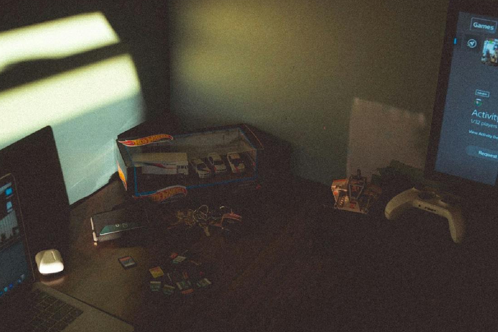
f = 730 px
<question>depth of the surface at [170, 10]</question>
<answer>1710mm</answer>
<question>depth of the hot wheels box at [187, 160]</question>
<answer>1527mm</answer>
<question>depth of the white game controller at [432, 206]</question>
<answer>1263mm</answer>
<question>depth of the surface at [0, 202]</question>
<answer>1116mm</answer>
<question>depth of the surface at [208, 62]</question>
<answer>1702mm</answer>
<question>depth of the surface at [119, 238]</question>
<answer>1380mm</answer>
